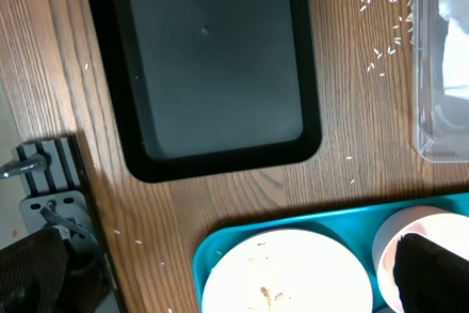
Q: Teleop check — nudging the hand 0.11m forward, would it still be short of the pink bowl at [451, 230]? (Y/N)
A: Y
Q: Which way to the pink bowl from the tool tip, left or right?
A: right
